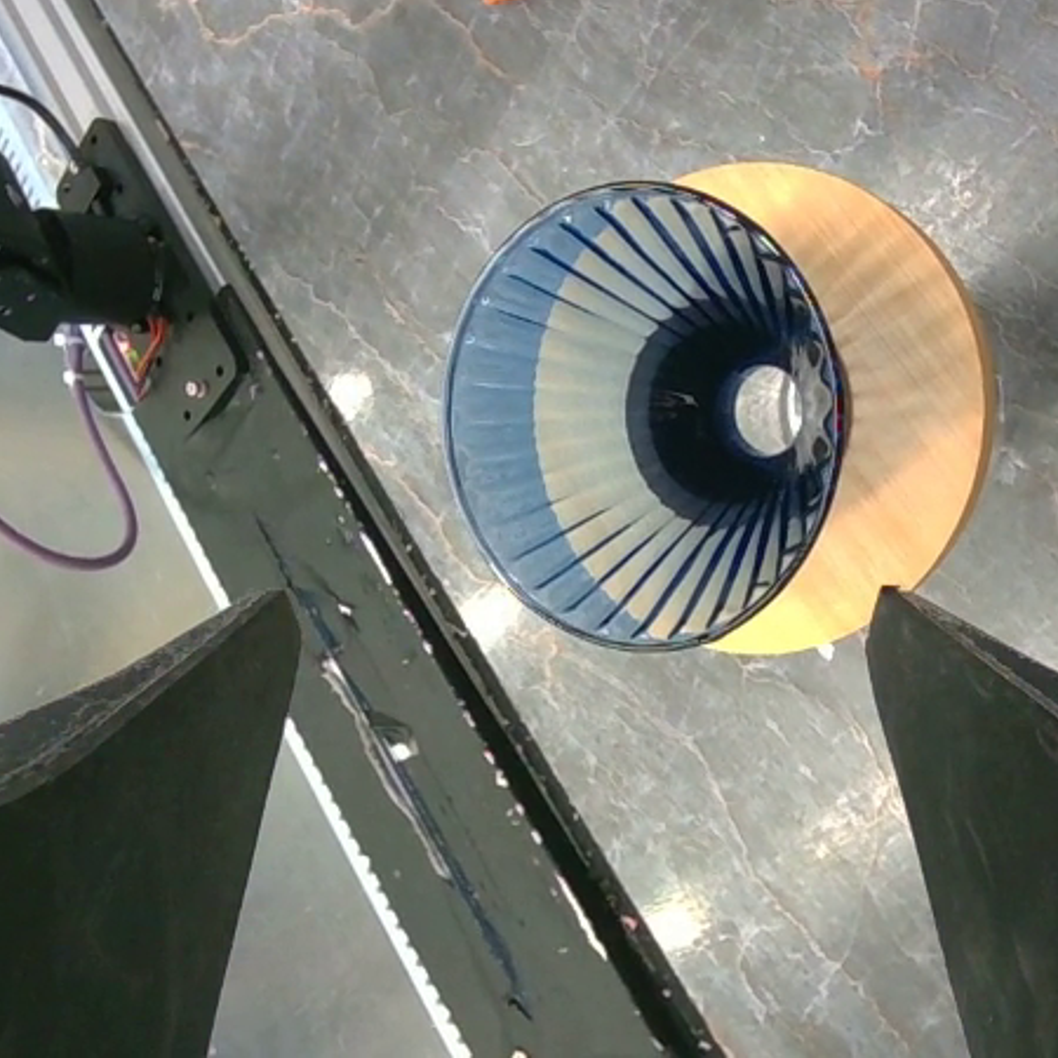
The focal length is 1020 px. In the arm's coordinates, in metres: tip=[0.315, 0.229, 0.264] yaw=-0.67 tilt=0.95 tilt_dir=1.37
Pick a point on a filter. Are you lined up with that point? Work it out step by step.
Filter: at (643, 386)
Going straight down, the gripper lands at: (763, 560)
Offset right in the picture ≈ -0.049 m
Offset up in the picture ≈ 0.038 m
Picture right, in the arm's axes = (cos(yaw), sin(yaw)) = (cos(-0.67), sin(-0.67)) = (0.784, -0.621)
Picture up, in the arm's axes = (-sin(yaw), cos(yaw)) = (0.621, 0.784)
Move = offset right × picture right + offset up × picture up = -0.049 × (0.784, -0.621) + 0.038 × (0.621, 0.784) = (-0.015, 0.060) m
Goal = tip + move = (0.315, 0.229) + (-0.015, 0.060) = (0.300, 0.289) m
Length of the move = √((-0.015)² + 0.060²) = 0.062 m
Lined up (within 0.02 m)? 0.062 ≥ 0.02, so no
